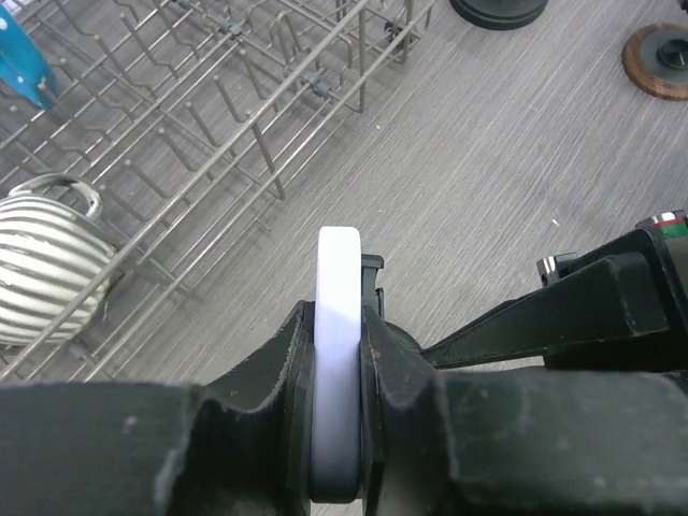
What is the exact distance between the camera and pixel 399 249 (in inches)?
15.20

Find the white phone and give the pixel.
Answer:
(337, 323)

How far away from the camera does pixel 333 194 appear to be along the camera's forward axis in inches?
15.85

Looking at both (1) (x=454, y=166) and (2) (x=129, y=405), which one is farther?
(1) (x=454, y=166)

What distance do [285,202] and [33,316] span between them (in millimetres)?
216

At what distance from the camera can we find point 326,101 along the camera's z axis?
1.281ft

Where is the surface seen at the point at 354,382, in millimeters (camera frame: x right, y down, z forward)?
(2, 30, 105)

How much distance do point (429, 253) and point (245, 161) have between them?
198 millimetres

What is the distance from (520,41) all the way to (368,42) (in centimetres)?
16.5

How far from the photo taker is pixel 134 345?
1.195 ft

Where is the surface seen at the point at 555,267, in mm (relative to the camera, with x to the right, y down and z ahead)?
(96, 3, 192)

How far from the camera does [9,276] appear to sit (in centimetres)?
24.3

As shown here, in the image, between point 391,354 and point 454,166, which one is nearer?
point 391,354

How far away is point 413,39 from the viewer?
17.62 inches

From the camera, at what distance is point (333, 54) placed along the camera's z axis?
44.6cm

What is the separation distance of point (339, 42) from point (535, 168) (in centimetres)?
24.3

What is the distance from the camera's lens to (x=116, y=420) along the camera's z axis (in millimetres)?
32

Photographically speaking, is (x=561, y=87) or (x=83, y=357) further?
(x=561, y=87)
